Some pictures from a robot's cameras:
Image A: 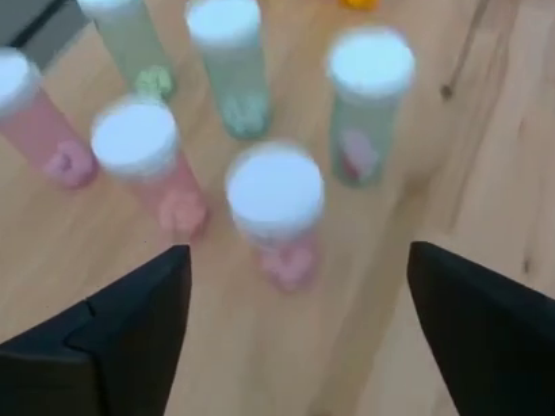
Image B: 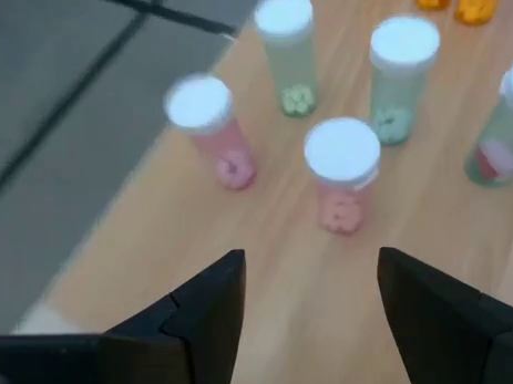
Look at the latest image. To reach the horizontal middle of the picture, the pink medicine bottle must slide left.
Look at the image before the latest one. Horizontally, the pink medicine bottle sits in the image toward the left.
